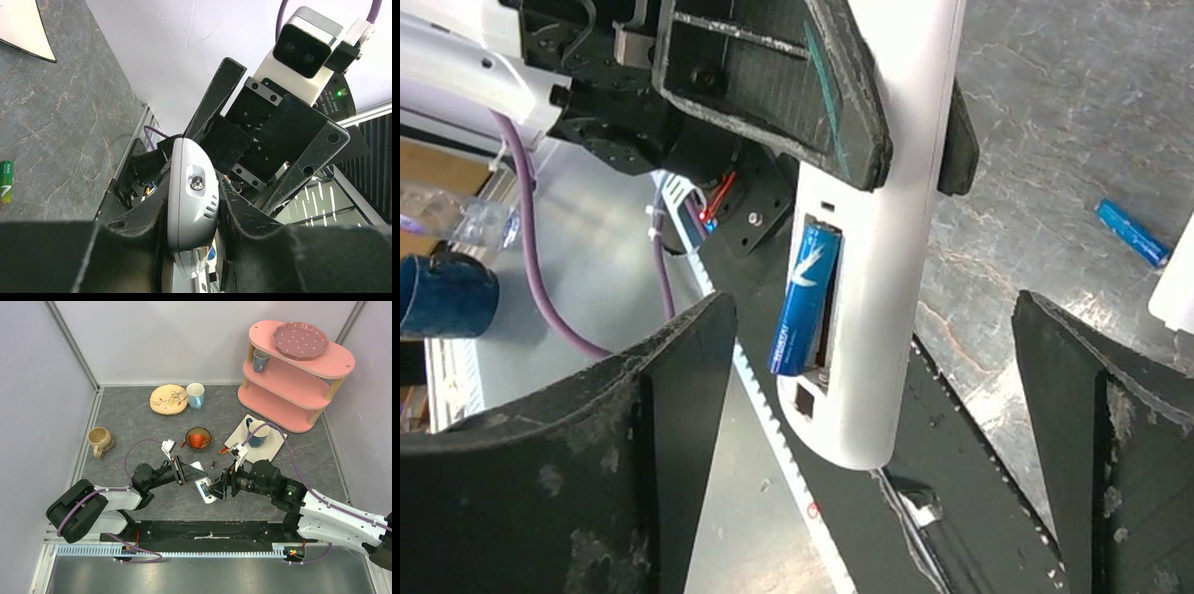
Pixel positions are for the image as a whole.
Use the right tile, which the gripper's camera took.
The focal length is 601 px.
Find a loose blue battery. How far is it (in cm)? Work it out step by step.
Location: (1131, 233)
Edges: (1099, 205), (1165, 261)
Apparent size = sqrt((1165 - 1099)^2 + (261 - 205)^2) = 87 px
Real size ≈ 4.2 cm
Distance = focal length * real size / apparent size = 601 * 4.2 / 87 = 29.0 cm
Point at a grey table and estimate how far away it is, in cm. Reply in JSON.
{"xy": [1083, 2], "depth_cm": 34.4}
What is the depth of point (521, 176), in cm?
39.1
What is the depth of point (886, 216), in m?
0.142
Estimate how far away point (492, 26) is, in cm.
26.7
